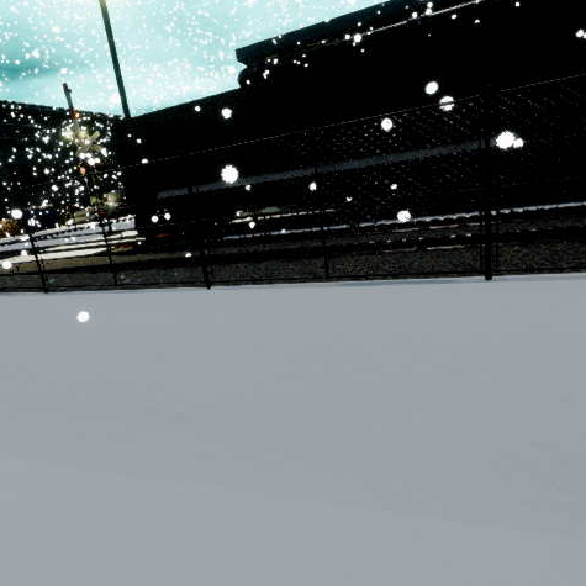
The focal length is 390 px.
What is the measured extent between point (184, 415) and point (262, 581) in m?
2.17

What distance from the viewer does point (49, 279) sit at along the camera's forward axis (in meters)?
8.83

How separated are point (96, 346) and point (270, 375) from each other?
247 cm

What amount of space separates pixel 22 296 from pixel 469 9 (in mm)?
25551

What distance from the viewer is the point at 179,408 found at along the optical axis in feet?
11.7

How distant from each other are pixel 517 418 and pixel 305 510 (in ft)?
5.94

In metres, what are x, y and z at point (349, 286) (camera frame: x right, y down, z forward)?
(0.78, -0.09, 5.66)

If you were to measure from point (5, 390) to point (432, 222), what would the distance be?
778cm

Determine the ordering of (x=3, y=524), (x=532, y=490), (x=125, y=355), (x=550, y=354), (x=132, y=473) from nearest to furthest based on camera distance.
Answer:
(x=3, y=524), (x=532, y=490), (x=132, y=473), (x=550, y=354), (x=125, y=355)

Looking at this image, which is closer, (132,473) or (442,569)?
(442,569)

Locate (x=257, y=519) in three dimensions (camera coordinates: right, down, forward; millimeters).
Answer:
(-163, 995, 1748)

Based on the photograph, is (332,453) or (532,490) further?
(332,453)

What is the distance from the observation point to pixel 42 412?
12.6 ft

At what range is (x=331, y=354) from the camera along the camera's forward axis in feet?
12.2

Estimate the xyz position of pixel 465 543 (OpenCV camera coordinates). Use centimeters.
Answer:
(64, 94, 156)

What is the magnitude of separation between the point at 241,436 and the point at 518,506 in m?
1.85

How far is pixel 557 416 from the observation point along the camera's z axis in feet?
9.12

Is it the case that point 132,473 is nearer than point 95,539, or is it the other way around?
point 95,539

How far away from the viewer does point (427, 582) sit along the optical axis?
1.43 meters

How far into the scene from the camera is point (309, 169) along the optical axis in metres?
10.8

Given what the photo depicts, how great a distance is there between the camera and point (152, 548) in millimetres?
1664

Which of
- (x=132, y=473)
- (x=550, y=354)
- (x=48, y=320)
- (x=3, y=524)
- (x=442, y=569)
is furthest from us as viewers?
(x=48, y=320)

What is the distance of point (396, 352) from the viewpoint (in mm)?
3559
